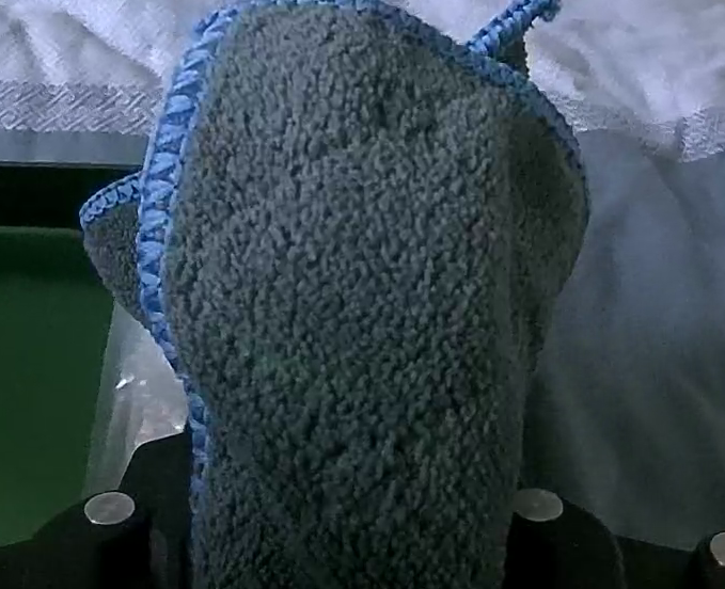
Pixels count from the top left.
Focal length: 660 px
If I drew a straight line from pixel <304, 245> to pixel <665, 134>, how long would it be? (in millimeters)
320mm
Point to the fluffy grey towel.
<362, 317>
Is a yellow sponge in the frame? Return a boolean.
false
